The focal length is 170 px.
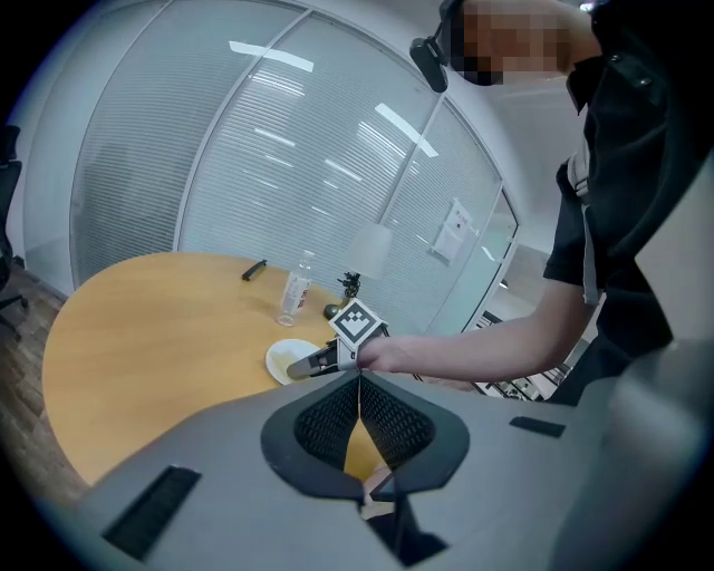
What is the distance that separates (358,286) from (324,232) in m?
0.487

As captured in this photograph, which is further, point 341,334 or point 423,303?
point 423,303

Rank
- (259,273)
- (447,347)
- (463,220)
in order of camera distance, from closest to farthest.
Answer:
(447,347)
(259,273)
(463,220)

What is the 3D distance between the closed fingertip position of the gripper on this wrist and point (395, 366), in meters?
0.169

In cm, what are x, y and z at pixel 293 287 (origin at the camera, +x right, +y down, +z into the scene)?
(-17.5, 0.2, 44.3)

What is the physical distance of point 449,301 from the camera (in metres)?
1.697

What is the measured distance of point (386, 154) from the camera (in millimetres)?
890

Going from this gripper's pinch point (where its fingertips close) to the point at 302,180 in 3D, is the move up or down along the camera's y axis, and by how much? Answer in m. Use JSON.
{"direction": "up", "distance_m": 0.629}

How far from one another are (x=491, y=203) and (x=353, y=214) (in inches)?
61.28

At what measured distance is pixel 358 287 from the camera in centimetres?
64.7

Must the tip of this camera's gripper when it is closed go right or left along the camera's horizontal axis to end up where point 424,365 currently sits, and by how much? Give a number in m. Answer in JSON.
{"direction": "right", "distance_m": 0.095}

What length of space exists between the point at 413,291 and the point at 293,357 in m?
1.222

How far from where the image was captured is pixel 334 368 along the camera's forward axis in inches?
10.25

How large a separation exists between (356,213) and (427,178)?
0.613 m

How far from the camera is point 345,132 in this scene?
758mm

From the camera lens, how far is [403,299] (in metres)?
1.405

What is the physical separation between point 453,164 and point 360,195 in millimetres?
864

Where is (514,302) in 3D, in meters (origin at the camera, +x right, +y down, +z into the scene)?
(3.169, 0.334, 2.670)

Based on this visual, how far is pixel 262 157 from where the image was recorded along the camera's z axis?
67.6 cm

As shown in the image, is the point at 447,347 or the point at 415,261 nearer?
the point at 447,347

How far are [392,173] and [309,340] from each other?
107.3cm

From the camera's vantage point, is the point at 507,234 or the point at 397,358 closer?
the point at 397,358

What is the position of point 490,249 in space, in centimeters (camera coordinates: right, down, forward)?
(157.3, -44.2, 167.9)

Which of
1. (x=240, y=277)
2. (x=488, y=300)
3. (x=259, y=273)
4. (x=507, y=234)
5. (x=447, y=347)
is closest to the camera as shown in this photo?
(x=447, y=347)

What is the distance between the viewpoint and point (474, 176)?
118.3 centimetres

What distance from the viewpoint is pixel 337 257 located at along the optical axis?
1046mm

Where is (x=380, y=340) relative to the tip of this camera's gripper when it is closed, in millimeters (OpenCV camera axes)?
(30, 37, 160)
